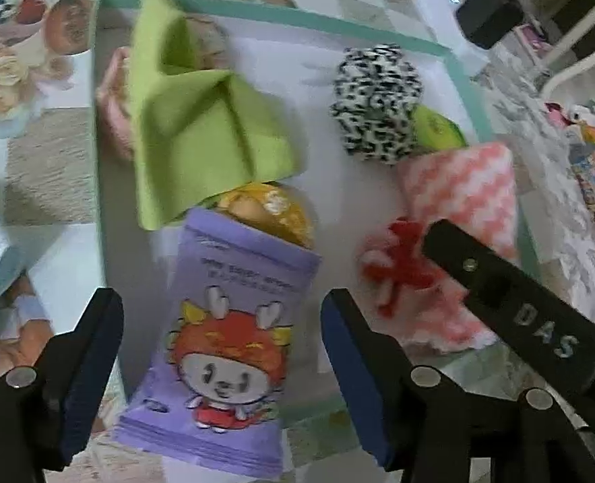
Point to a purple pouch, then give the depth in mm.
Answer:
(221, 335), 148 mm

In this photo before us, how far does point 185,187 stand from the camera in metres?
0.176

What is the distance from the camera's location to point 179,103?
148 millimetres

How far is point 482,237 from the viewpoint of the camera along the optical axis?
0.742 ft

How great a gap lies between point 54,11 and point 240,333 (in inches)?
8.69

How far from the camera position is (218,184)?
0.187 metres

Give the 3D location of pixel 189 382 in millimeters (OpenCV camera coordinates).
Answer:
(-35, 50, 134)

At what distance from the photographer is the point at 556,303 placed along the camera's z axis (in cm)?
9.7

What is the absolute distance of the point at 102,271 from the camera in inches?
6.25

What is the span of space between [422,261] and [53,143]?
8.13 inches

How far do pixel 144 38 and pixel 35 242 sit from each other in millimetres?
103

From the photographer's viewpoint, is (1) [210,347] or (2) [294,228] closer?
(1) [210,347]

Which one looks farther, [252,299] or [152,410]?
[252,299]

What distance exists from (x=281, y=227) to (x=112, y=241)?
7.9cm

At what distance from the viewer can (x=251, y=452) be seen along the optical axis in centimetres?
13.7

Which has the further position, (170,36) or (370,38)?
(370,38)

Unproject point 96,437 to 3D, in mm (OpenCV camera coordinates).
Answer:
(-81, 88, 149)

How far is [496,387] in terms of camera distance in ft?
0.886
